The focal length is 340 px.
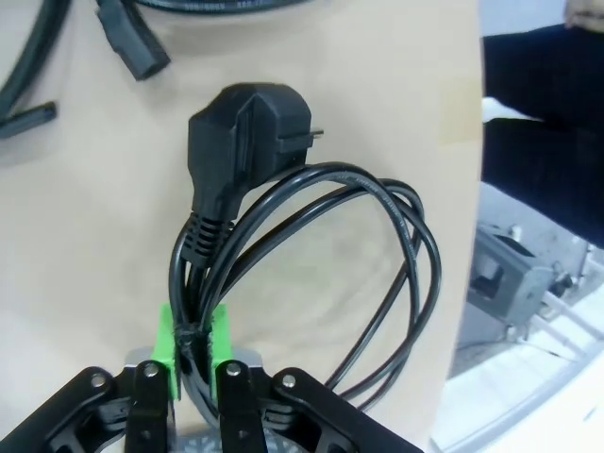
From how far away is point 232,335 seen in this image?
23.3 cm

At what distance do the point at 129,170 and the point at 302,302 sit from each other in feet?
0.458

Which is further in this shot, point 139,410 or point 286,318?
point 286,318

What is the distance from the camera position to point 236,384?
0.094 meters

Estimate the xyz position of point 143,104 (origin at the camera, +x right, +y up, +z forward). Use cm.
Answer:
(-9.2, 8.0, 18.3)

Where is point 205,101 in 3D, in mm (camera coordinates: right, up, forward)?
(-51, 76, 179)

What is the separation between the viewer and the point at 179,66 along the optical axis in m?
0.173

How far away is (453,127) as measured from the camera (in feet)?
0.558

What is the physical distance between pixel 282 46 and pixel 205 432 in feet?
1.012

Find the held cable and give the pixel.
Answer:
(415, 237)

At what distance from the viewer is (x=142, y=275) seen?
22.4cm

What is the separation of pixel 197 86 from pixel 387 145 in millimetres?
111

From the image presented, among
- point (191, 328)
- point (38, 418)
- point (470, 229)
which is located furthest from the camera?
point (470, 229)

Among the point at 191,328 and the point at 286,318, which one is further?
the point at 286,318

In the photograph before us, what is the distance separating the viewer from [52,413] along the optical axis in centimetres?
6.9

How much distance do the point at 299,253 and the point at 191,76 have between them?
12.2 centimetres

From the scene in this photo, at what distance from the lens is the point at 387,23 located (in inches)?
6.07

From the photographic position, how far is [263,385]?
3.91 inches
